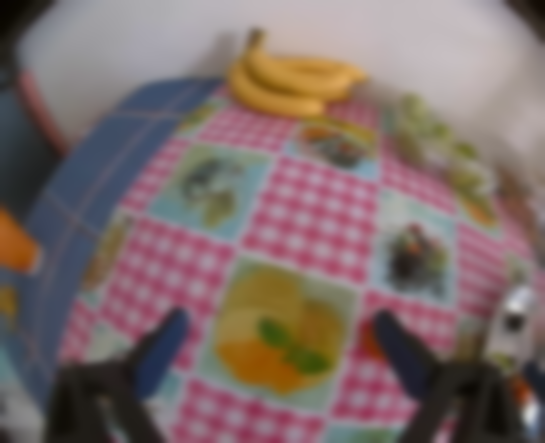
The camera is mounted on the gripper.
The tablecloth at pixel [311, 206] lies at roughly 0.219 metres from the camera.
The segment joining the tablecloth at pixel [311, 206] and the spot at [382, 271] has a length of 0.095 metres.
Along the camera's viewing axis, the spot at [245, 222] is 0.211 metres out.
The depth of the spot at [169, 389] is 0.132 metres.
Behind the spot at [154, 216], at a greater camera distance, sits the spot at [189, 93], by 0.140 metres.
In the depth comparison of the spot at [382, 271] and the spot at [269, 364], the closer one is the spot at [269, 364].
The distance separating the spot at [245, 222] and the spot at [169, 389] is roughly 0.172 metres.
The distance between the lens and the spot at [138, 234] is 0.205 metres.
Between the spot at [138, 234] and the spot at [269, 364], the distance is 0.183 metres.
